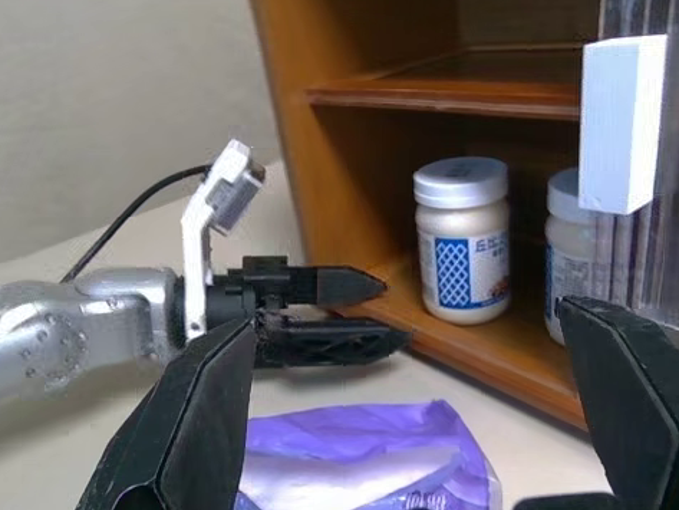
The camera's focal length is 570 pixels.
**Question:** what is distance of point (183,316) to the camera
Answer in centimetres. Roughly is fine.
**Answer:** Around 31 centimetres

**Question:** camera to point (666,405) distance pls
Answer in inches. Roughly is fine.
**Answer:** Around 3 inches

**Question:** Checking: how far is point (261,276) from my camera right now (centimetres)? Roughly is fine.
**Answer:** Around 33 centimetres

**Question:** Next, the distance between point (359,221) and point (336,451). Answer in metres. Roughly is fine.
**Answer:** Around 0.23 metres

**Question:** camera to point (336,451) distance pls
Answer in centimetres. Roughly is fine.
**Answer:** Around 22 centimetres

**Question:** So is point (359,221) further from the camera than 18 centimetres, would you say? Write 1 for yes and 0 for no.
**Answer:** 1

